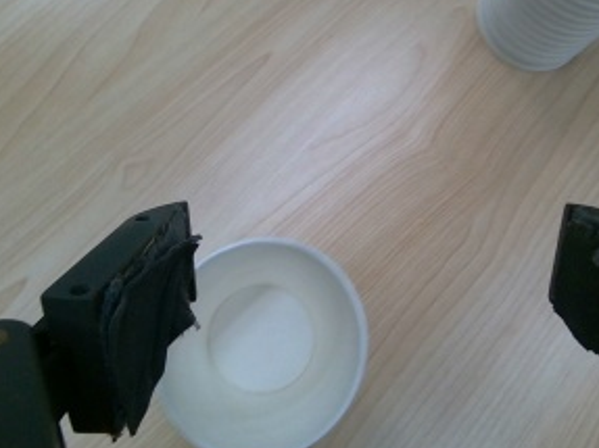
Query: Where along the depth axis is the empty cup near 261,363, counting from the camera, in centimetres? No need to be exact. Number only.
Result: 23
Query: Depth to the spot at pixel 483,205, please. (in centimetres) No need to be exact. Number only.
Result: 25
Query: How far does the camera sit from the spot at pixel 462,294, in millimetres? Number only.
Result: 243
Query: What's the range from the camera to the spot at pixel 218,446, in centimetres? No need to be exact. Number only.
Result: 15
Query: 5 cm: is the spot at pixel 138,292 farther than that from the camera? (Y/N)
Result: Y.
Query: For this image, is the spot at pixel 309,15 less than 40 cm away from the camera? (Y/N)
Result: Y.
